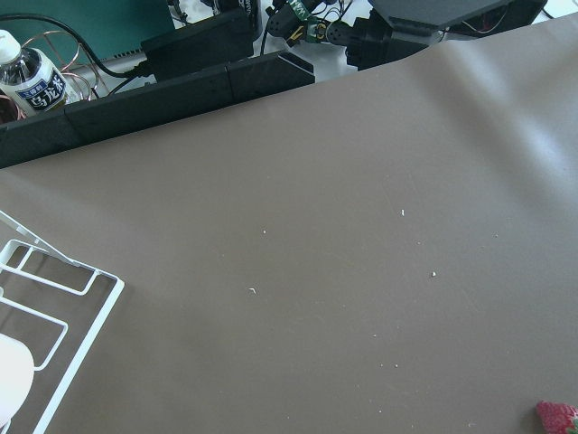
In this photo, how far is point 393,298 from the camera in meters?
0.401

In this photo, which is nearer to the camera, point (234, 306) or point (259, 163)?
point (234, 306)

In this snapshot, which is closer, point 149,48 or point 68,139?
point 68,139

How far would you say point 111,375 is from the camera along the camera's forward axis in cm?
37.8

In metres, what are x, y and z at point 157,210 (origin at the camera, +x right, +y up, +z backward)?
(-0.142, 0.010, -0.452)

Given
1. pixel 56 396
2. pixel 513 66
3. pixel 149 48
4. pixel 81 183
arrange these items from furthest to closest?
pixel 149 48
pixel 513 66
pixel 81 183
pixel 56 396

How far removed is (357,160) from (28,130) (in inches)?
14.27

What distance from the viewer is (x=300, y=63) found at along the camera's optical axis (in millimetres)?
507

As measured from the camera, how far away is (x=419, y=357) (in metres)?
0.376

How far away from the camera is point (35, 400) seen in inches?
14.57

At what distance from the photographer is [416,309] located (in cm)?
39.6

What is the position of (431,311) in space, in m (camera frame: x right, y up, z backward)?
(0.133, -0.086, -0.395)

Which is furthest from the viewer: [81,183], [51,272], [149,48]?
[149,48]

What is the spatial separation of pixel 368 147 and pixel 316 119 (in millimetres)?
72

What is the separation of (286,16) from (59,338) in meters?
0.522

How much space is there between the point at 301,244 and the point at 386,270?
0.088 meters

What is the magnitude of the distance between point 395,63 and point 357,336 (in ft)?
1.141

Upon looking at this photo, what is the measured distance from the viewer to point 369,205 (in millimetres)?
447

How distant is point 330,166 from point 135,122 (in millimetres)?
232

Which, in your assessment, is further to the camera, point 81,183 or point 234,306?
point 81,183

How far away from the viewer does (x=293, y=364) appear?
0.377 m

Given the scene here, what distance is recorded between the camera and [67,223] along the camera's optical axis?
44.8 centimetres

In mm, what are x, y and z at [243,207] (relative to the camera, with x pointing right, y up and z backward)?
(-49, 13, -450)
